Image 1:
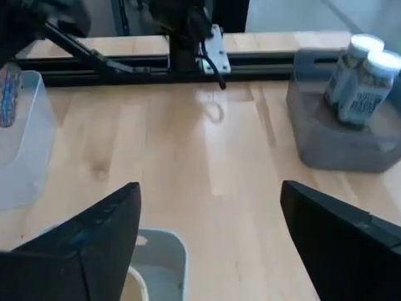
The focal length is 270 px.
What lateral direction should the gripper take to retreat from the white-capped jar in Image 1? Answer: left
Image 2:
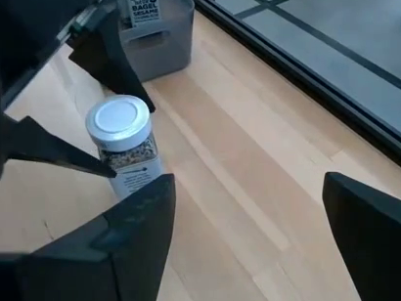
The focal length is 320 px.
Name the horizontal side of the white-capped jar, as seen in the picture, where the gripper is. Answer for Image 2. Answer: right
